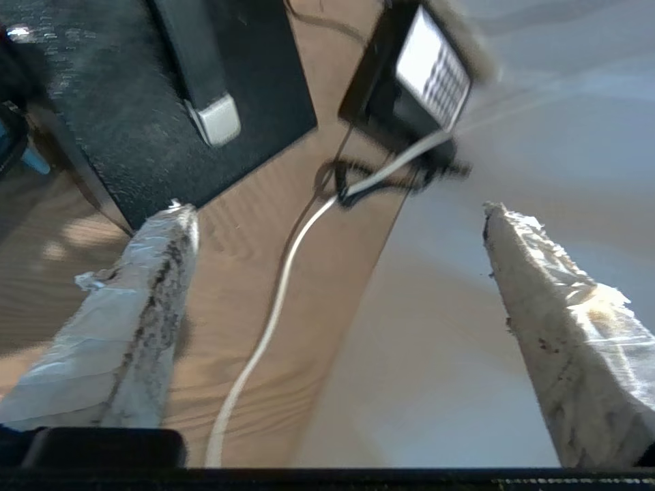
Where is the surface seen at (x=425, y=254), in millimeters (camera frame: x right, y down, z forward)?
(149, 15, 685)

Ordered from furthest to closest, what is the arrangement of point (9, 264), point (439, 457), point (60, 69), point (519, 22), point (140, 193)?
point (439, 457) → point (519, 22) → point (9, 264) → point (140, 193) → point (60, 69)

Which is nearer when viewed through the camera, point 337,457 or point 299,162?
point 299,162

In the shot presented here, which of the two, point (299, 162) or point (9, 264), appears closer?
point (9, 264)

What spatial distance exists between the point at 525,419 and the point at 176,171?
508 mm

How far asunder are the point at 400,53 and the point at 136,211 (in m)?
0.386

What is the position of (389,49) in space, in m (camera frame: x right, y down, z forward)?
(0.073, -0.234, 0.531)

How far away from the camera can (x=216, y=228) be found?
496 millimetres

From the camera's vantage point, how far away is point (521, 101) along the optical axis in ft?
2.107

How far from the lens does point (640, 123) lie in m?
0.542

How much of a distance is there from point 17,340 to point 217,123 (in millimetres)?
289

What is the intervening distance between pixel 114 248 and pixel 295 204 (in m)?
0.229

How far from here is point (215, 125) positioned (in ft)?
0.930

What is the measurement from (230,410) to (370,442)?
0.223m

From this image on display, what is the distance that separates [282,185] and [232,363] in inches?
9.69

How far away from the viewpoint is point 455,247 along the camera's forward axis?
2.150 ft

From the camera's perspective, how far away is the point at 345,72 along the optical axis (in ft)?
1.818

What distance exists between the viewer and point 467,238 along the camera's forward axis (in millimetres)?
646

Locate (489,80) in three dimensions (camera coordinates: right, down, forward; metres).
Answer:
(0.244, -0.250, 0.678)

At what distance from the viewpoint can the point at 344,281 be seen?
0.695 meters

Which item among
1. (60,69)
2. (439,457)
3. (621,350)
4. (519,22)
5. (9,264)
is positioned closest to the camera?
(621,350)

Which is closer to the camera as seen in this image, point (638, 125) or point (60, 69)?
point (60, 69)

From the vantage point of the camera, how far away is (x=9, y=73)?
206 millimetres
